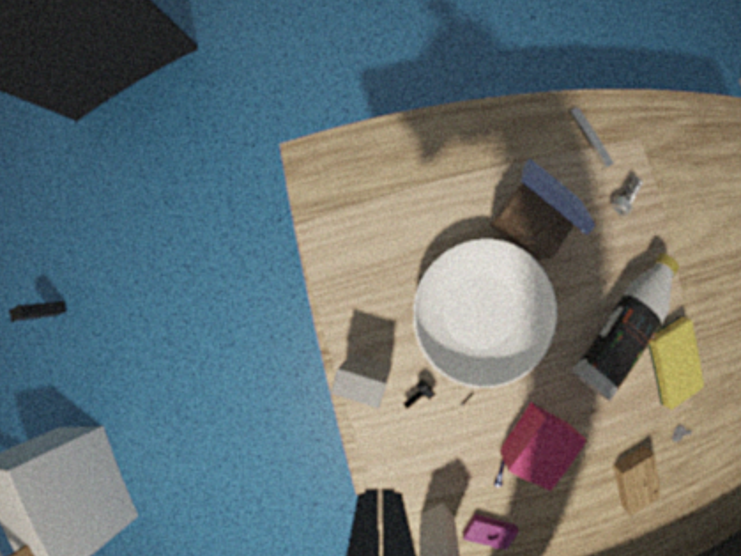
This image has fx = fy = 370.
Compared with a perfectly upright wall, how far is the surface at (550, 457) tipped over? 90 deg
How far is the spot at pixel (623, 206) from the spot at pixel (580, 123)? 11.0 centimetres
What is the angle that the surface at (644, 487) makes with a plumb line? 90 deg
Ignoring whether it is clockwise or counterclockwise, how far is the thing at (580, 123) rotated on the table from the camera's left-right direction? 60 deg
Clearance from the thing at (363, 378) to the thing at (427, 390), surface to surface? 2.5 centimetres
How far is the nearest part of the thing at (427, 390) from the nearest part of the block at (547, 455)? 10.5 centimetres
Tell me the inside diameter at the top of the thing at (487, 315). 14.2 centimetres
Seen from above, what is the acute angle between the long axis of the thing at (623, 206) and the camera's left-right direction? 52 deg
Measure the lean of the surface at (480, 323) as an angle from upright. 90 deg
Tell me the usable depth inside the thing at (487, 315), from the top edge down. 4.1 centimetres
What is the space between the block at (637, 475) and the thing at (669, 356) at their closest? 5.9 centimetres
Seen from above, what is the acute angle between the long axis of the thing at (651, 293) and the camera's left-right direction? 54 deg
